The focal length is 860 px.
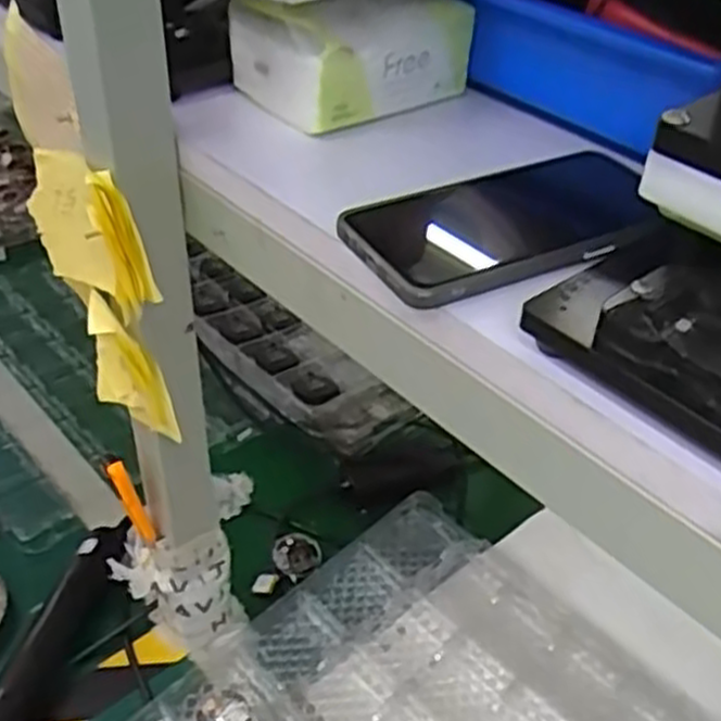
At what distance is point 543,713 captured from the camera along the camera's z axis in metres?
0.665

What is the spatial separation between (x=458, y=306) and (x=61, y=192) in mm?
269

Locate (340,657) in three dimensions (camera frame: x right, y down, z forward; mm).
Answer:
(-16, 242, 704)

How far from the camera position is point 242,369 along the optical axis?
0.940 metres

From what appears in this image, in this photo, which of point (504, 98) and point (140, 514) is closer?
point (504, 98)

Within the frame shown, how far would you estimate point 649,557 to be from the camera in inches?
13.74

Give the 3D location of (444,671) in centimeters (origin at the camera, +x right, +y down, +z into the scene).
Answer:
(6.7, 24.9, 69.1)

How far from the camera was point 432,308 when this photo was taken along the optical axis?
35.6 cm

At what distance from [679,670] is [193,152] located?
57.7cm

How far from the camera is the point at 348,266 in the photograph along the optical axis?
0.388 meters

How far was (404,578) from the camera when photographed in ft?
2.464

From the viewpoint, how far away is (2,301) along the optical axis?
1092mm

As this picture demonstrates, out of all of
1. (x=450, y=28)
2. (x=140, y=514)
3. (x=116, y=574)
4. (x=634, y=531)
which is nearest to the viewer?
(x=634, y=531)

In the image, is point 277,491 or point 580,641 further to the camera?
point 277,491

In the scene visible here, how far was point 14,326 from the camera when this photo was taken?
3.511ft

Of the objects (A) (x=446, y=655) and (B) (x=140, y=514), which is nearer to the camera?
(B) (x=140, y=514)

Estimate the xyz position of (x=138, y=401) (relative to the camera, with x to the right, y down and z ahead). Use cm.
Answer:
(-14.4, 2.6, 56.0)

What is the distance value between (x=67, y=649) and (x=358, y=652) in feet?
0.781

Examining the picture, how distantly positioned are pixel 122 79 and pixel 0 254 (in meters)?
0.821

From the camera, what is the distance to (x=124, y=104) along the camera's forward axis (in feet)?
1.507

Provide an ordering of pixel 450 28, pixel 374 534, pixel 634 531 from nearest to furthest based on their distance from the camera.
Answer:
pixel 634 531, pixel 450 28, pixel 374 534

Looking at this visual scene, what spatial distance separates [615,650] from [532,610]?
7.4cm

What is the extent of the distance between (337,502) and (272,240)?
0.500m
